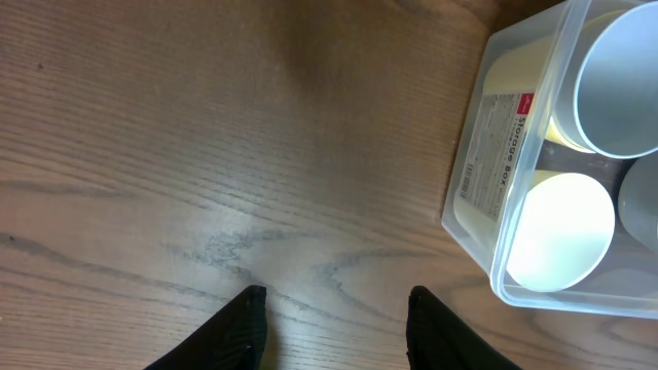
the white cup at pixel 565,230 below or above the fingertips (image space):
above
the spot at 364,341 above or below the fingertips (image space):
below
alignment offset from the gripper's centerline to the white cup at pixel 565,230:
right by 15 centimeters, down by 4 centimeters
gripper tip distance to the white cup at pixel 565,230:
18 centimeters
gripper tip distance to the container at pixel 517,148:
15 centimeters
